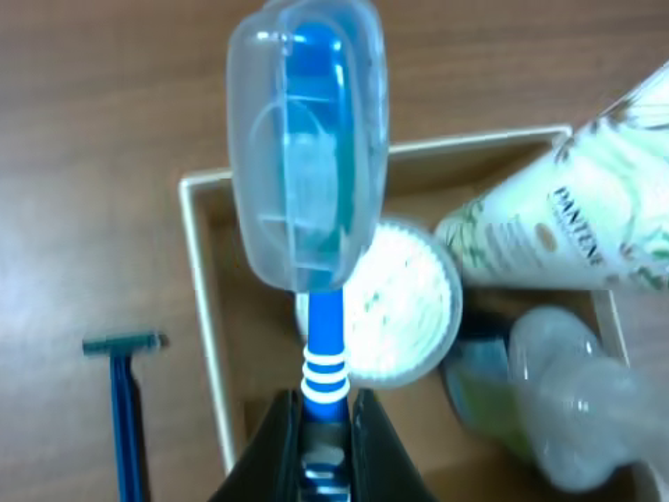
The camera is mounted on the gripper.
For this image, determine the depth of the point at [232, 434]. -> Looks like 19.1 centimetres.
I want the one farther from the camera, the point at [484, 338] or the point at [45, 229]. -> The point at [45, 229], I'd say.
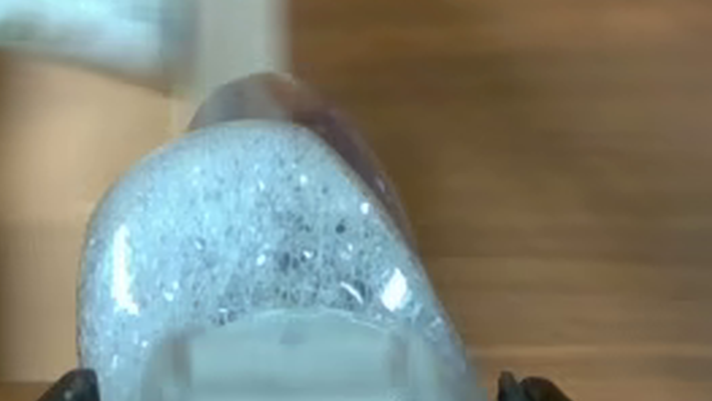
For this image, determine the depth of the point at [410, 158]. -> Looks like 35.8 centimetres.
I want the one farther from the camera, the point at [453, 188] or the point at [101, 391]. -> The point at [453, 188], I'd say.
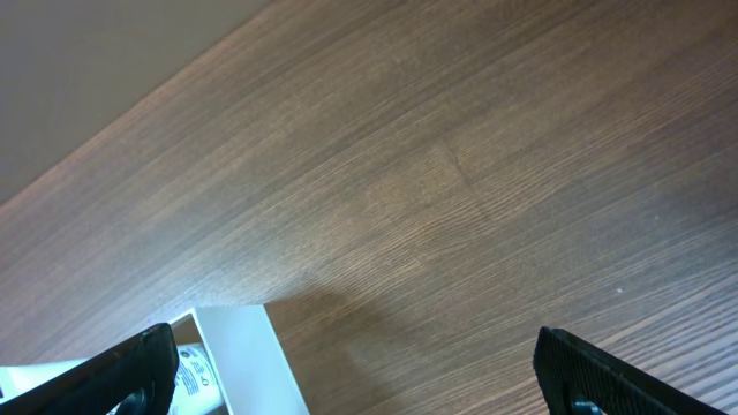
For this image, determine the depth of the point at [427, 300]. -> Looks like 34.1 centimetres.
I want the one farther from the camera, the point at [78, 393] or the point at [321, 330]. -> The point at [321, 330], I'd say.
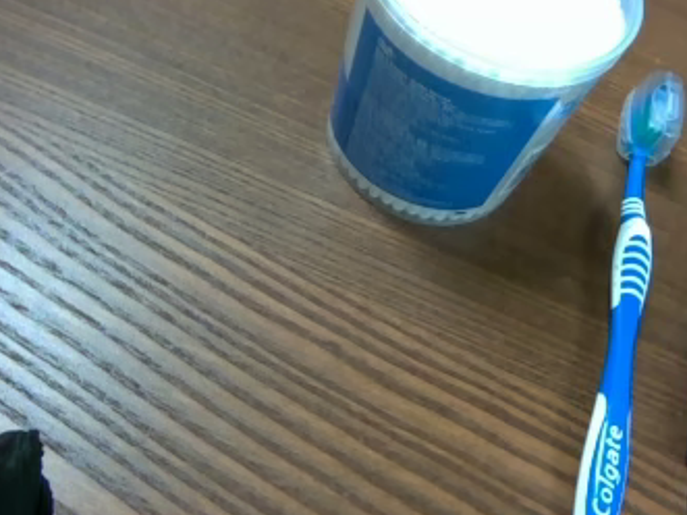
For this image, determine the depth of the point at [287, 67]. -> Looks like 26.0 centimetres.
I want the one farther from the camera, the point at [530, 333] or the point at [77, 491]. -> The point at [530, 333], I'd say.
